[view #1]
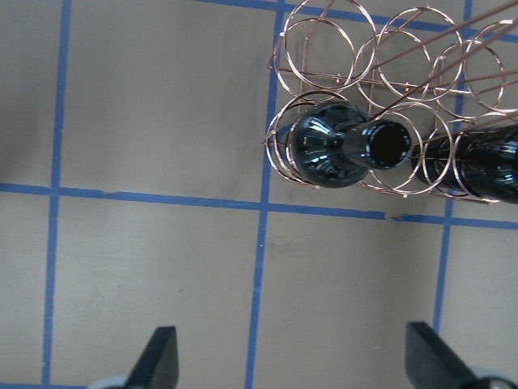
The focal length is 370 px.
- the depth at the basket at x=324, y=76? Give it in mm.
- 453 millimetres.
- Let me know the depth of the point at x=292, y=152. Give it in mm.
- 304 millimetres.
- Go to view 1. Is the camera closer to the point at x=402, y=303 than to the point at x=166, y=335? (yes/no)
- No.
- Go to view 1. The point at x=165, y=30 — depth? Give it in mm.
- 434 millimetres.
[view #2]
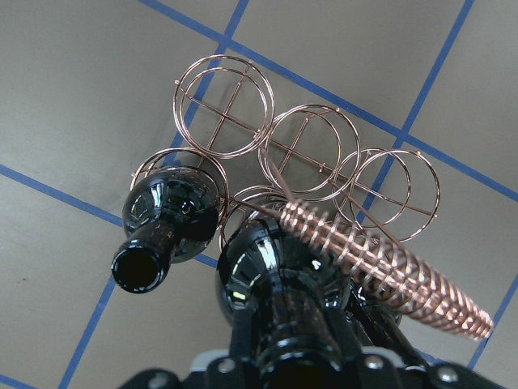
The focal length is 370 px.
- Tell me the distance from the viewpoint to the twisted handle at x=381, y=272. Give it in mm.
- 128 millimetres.
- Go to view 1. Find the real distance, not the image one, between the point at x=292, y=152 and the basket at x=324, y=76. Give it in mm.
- 191 millimetres.
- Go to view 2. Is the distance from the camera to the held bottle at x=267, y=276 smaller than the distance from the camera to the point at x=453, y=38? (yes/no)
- Yes.
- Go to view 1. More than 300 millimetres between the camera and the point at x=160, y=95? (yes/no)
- Yes.
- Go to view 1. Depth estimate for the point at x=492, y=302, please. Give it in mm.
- 494 millimetres.
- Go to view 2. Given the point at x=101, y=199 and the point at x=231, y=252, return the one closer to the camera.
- The point at x=231, y=252.
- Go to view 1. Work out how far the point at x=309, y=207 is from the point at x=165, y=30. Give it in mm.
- 270 millimetres.
